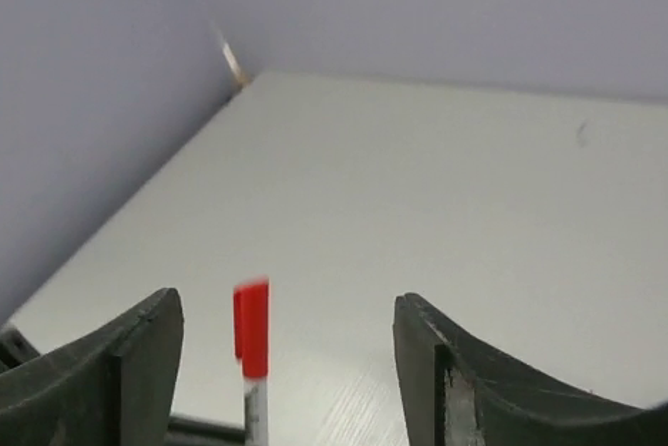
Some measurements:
(1) What is the separation between the fingertips and the red pen cap, in inches?
Solution: 3.0
